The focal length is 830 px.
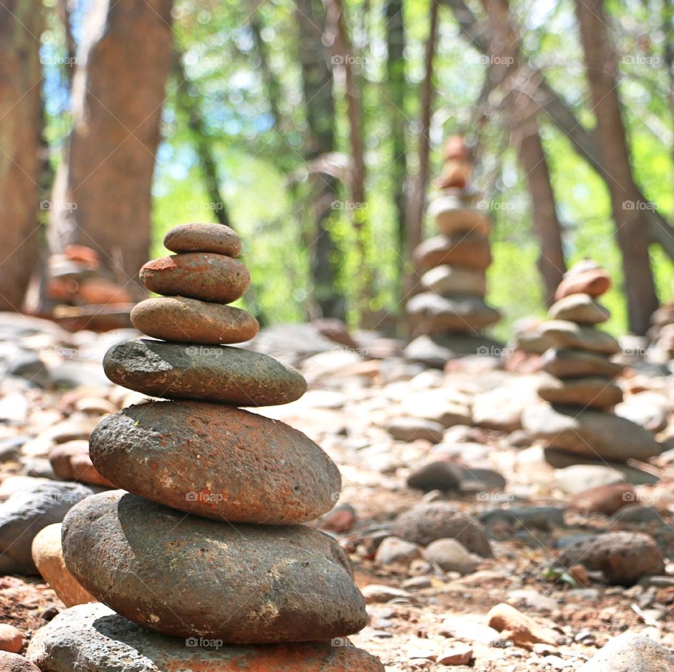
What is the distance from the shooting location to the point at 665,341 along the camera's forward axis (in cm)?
997

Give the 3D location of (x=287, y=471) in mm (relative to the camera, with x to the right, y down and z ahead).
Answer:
(-171, 466, 2865)

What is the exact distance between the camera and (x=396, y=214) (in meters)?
16.7

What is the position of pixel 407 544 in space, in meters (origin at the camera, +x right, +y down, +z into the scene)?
(0.37, 1.10, 4.39)

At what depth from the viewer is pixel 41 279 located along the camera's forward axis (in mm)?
8886

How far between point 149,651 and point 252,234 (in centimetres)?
1057

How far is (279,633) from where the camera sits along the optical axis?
8.49ft

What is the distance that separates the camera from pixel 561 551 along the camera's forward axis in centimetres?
452

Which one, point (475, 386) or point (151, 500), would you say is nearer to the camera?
point (151, 500)

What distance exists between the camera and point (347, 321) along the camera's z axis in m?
15.5

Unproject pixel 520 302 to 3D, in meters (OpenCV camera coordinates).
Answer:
(5.00, -0.92, 22.79)

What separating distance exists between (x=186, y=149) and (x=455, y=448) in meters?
13.6

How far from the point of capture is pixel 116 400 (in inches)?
237

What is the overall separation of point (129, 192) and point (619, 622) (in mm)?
7534

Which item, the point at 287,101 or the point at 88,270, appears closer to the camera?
the point at 88,270

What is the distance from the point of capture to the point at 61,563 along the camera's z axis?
3189 mm

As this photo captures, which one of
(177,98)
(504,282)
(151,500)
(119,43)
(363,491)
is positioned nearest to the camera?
(151,500)

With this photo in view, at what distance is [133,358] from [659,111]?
1494 cm

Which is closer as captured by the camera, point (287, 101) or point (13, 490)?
point (13, 490)

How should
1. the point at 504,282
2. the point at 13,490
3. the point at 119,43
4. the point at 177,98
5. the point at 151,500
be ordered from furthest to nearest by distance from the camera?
the point at 504,282 > the point at 177,98 > the point at 119,43 > the point at 13,490 > the point at 151,500

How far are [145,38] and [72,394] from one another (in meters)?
5.11

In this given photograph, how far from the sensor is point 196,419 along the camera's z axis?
282cm

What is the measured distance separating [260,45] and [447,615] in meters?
14.9
